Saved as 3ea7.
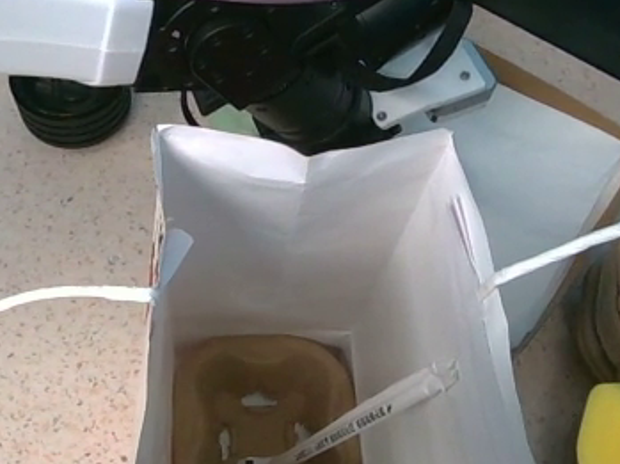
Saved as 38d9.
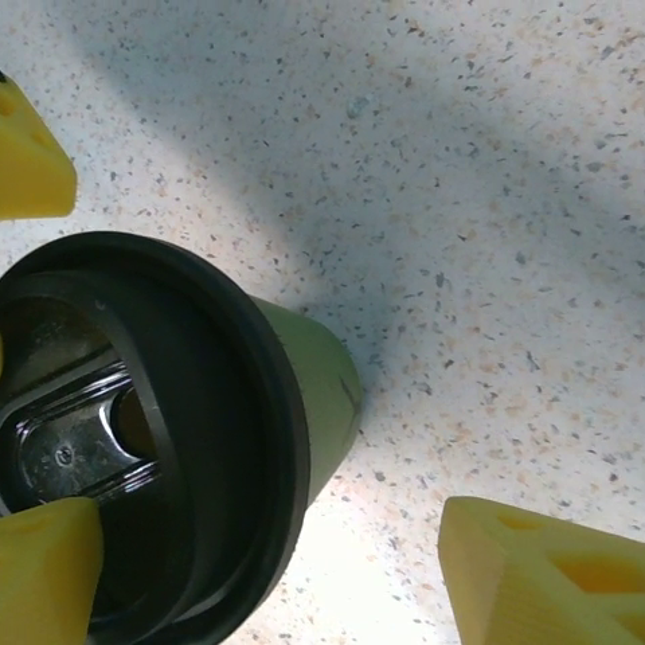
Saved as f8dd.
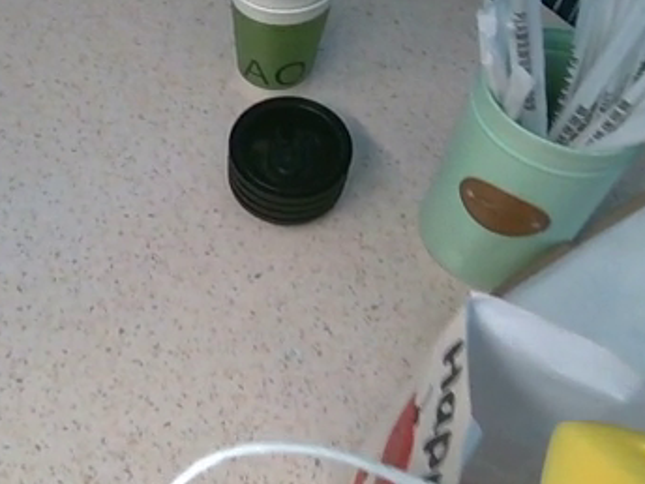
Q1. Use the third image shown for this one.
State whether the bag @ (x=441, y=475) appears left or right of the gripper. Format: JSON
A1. {"answer": "right"}

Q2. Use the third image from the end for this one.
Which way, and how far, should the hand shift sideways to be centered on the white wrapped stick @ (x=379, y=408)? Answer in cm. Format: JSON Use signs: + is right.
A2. {"right_cm": 5.5}

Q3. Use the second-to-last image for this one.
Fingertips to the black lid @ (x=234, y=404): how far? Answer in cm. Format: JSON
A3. {"answer_cm": 2.2}

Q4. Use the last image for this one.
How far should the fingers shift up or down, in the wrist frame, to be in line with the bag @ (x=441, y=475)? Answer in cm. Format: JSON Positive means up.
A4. {"up_cm": -9.7}

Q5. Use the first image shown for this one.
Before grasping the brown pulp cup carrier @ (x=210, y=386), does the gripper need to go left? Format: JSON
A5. {"answer": true}

